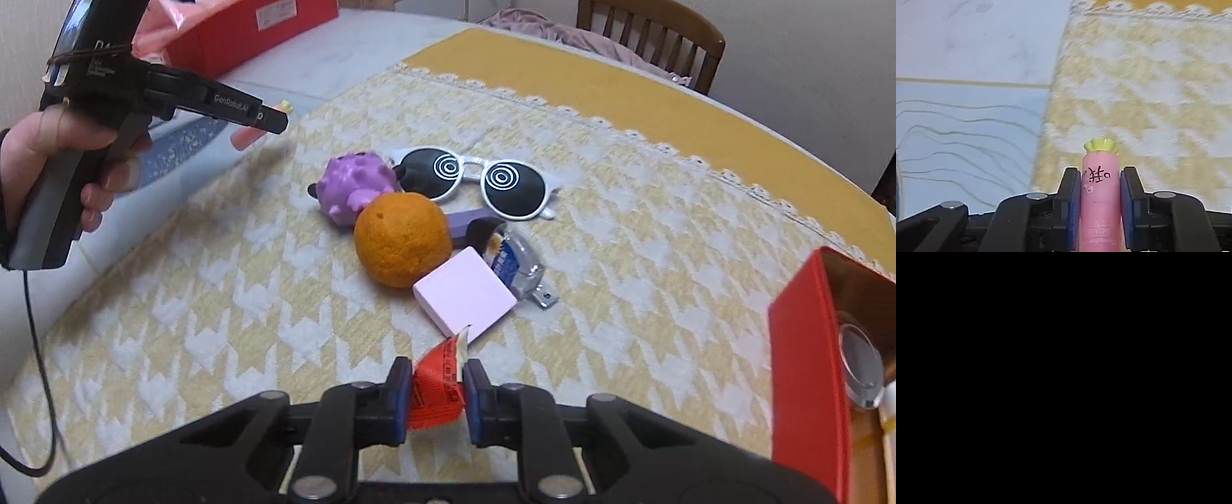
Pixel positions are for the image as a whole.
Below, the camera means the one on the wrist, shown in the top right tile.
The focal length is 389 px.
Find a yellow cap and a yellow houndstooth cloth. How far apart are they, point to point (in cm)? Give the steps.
Yellow cap: pixel (1100, 145), depth ≈ 14.7 cm
Yellow houndstooth cloth: pixel (1207, 92), depth ≈ 26.5 cm
Difference in the image plane ≈ 7.7 cm
Depth difference = 26.5 - 14.7 = 11.8 cm
Distance = √(difference in the image plane² + depth difference²) = √(7.7² + 11.8²) = 14.1 cm
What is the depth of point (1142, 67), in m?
0.282
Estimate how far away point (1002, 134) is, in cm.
23.8
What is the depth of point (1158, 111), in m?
0.251
